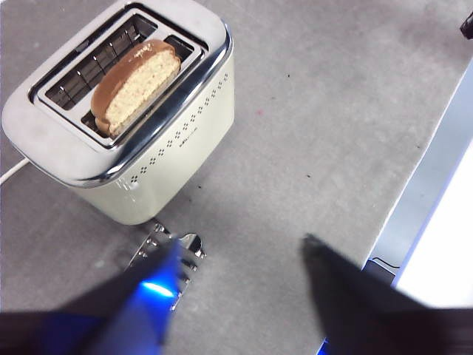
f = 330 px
The sideways correction needed to align the end effector with the toaster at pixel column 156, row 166 is 3.8 inches to the left.
The rack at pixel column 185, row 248 sits 13.7 inches from the gripper's fingertips.
